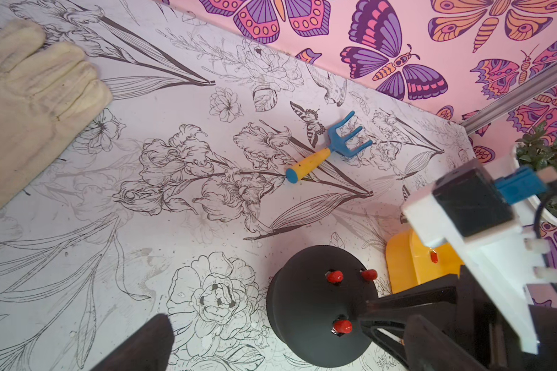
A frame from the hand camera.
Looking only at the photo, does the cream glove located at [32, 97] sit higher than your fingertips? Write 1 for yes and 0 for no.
1
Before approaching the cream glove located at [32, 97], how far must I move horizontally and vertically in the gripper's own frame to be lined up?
287 millimetres left and 58 millimetres up
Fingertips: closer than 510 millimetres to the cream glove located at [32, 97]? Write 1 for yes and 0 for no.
1
